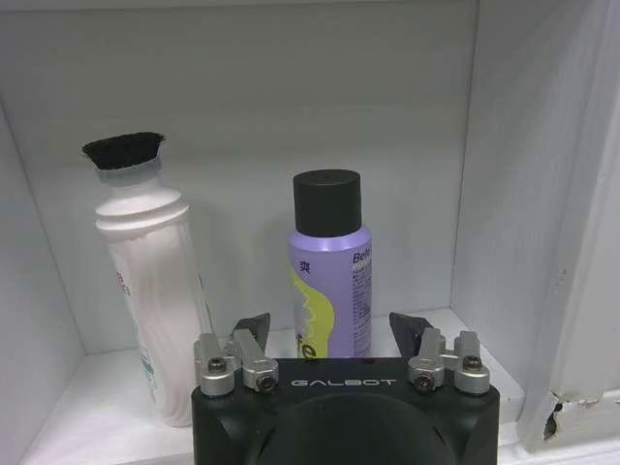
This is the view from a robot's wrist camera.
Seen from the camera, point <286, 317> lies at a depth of 27.7 centimeters.
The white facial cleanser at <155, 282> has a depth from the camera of 17.3 centimeters.
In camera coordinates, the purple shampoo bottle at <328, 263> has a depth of 18.9 centimeters.
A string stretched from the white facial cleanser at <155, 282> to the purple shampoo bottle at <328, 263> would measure 8.2 centimeters.
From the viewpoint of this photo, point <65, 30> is 19.3 centimeters away.
